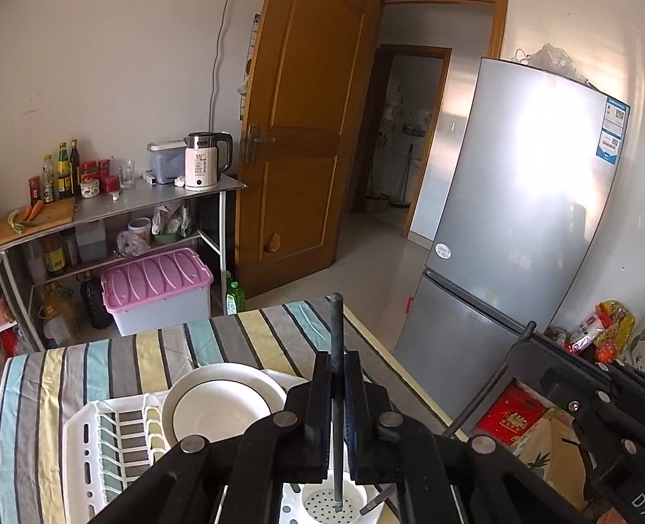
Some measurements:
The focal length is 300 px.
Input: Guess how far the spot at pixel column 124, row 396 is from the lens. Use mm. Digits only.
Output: 347
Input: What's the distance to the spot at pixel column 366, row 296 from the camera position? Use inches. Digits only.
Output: 78.1
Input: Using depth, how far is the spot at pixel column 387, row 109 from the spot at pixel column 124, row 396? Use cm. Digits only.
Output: 375.1
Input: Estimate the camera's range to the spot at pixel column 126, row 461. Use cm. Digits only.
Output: 25.8
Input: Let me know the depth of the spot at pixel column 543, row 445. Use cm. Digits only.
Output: 59.9
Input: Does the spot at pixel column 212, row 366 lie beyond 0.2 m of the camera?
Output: yes
